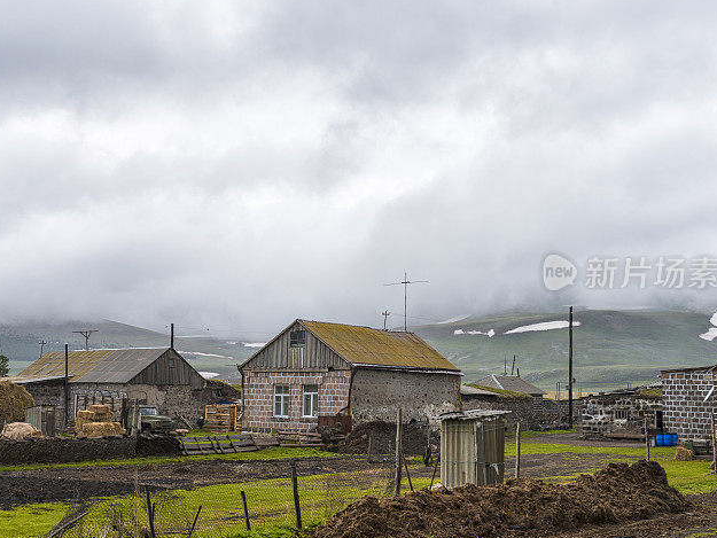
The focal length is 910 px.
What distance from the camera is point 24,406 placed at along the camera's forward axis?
5258 cm

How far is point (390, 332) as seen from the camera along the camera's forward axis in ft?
207

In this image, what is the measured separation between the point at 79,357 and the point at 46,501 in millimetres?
50029

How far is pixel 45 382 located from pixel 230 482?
4077cm

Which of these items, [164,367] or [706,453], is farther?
[164,367]

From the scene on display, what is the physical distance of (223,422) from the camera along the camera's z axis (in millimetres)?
64017

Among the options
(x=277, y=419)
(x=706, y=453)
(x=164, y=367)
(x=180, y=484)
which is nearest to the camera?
(x=180, y=484)

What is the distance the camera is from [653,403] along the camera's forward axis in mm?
60891

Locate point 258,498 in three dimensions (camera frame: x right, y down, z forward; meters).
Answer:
(-2.82, 6.49, 25.56)

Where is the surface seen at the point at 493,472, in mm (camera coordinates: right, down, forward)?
(3749, 5632, 25212)

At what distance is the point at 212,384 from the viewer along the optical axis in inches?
2969

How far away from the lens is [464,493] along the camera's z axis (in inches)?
783

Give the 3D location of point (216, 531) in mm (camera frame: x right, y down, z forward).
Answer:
(-2920, 5393, 18531)

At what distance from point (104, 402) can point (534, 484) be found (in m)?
48.3

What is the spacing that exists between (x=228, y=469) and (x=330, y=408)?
16.9 m

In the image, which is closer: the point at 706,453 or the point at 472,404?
the point at 706,453

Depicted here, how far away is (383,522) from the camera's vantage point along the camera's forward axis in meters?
18.0

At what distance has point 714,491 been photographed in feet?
88.3

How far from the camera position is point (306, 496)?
85.2 ft

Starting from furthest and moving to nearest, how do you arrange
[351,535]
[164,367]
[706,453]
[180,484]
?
1. [164,367]
2. [706,453]
3. [180,484]
4. [351,535]

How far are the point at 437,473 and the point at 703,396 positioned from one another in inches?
832

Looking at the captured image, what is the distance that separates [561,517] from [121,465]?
2313cm

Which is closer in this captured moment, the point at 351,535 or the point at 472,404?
the point at 351,535
